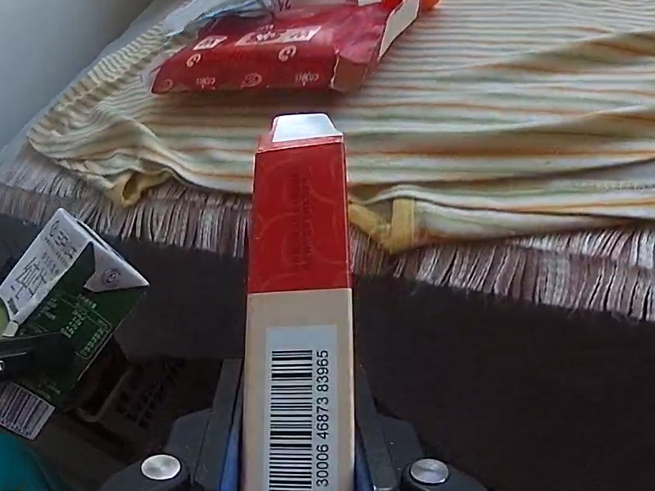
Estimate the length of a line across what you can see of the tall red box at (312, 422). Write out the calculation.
Real size ≈ 2.1 cm
Opposite edges: (241, 422), (354, 423)
Size in the image = √((354 - 241)² + (423 - 422)²) = 113 px
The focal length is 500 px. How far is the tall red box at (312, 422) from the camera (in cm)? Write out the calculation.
Depth = focal length × real size / size in the image = 500 × 2.1 / 113 = 9.3 cm
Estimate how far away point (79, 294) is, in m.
0.212
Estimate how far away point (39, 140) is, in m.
0.407
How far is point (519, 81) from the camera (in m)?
0.202
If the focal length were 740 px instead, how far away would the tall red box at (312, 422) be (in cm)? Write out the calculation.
Depth = focal length × real size / size in the image = 740 × 2.1 / 113 = 13.8 cm
